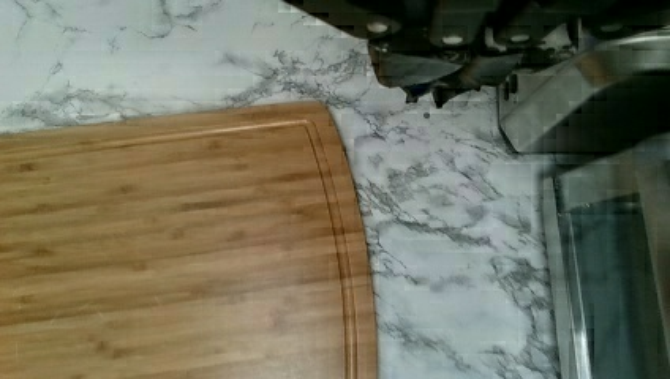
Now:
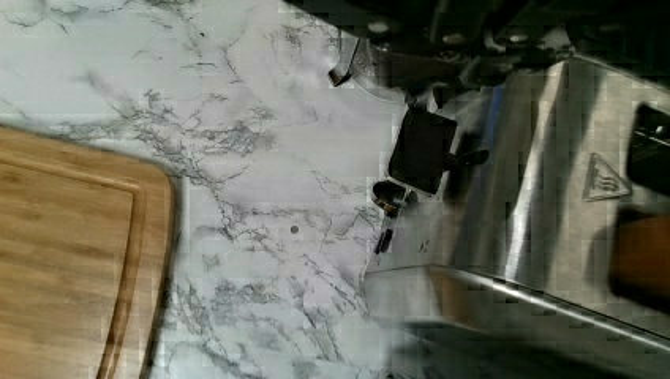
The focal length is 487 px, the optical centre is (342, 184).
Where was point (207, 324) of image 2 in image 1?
[393, 204]
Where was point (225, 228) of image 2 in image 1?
[375, 132]
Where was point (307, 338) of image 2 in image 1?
[470, 190]
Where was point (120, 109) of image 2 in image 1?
[261, 73]
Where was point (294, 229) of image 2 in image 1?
[426, 115]
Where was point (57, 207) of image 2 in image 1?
[256, 154]
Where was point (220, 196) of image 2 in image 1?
[361, 110]
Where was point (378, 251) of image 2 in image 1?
[508, 96]
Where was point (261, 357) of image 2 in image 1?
[442, 213]
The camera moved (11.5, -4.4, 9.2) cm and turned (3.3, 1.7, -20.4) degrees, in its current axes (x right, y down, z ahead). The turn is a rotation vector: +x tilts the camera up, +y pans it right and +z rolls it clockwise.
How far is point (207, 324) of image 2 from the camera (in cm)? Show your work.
Same point in image 1: (393, 204)
Lens distortion: small
With the camera's turn undone = (393, 204) rotated by (-3.3, -1.7, 20.4) degrees = (364, 246)
Disparity in x = 364 - 207 = 157 px
Pixels from centre = 364 - 342 = 22 px
Depth = (focal length * move right - pixels from centre * move ahead) / disparity = (487 * 11.5 - 22 * 9.2) / 157 = (5600.5 - 202.4) / 157 = 5398.1 / 157 = 34.4 cm
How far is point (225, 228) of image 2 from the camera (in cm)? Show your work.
Same point in image 1: (375, 132)
Lens distortion: small
With the camera's turn undone = (375, 132) rotated by (-3.3, -1.7, 20.4) degrees = (372, 172)
Disparity in x = 372 - 225 = 147 px
Pixels from centre = 372 - 342 = 30 px
Depth = (focal length * move right - pixels from centre * move ahead) / disparity = (487 * 11.5 - 30 * 9.2) / 147 = (5600.5 - 276) / 147 = 5324.5 / 147 = 36.2 cm
